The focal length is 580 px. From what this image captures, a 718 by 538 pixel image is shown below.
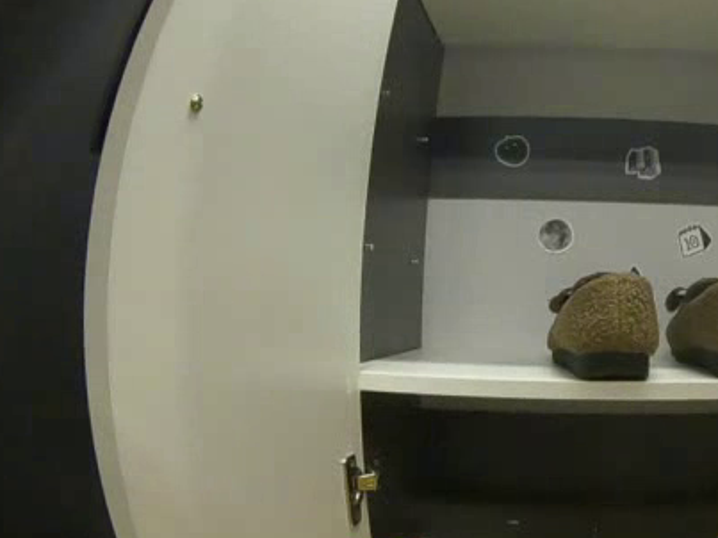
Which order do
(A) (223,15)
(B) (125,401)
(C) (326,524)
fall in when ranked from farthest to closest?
(C) (326,524), (A) (223,15), (B) (125,401)

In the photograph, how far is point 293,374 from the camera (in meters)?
0.339

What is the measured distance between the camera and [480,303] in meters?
0.725

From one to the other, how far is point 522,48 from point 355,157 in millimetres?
428

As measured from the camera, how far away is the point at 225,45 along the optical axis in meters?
0.251

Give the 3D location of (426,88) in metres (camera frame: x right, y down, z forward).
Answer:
(0.070, -0.255, 0.683)

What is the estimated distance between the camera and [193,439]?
23.8 centimetres

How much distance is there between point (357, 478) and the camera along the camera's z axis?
1.370 ft

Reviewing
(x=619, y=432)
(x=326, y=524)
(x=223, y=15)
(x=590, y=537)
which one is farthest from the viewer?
(x=619, y=432)

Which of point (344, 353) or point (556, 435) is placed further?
point (556, 435)

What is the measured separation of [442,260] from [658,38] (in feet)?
1.438

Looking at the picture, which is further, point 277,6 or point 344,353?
point 344,353

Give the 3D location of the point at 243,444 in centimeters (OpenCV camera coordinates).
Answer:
(-6.5, 9.6, 27.7)

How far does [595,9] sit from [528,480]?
0.667 meters

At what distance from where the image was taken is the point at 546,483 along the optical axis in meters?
0.638

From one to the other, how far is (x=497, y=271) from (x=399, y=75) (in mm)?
313

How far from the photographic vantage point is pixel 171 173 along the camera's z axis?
0.228 meters

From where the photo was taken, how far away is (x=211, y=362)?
0.258 metres

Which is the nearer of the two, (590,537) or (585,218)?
(590,537)

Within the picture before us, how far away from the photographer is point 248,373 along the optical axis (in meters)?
0.290

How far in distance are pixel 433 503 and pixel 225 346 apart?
17.65 inches

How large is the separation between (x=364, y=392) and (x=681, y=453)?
0.426 m

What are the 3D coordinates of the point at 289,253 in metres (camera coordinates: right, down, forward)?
(-0.042, -0.010, 0.340)
